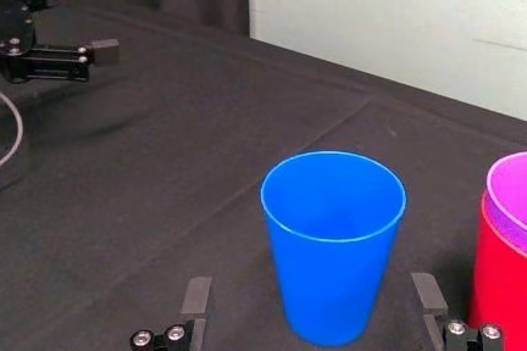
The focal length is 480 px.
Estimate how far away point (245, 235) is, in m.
0.308
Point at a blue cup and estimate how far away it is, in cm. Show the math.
Position in the image: (333, 204)
Opposite edges: (292, 327), (348, 153)
Apparent size = √((348 − 292)² + (327 − 153)²) = 183 px
True size ≈ 9.2 cm
Depth = focal length × true size ÷ apparent size = 480 × 9.2 ÷ 183 = 24.1 cm
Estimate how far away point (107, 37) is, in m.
0.616
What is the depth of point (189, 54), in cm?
56.3
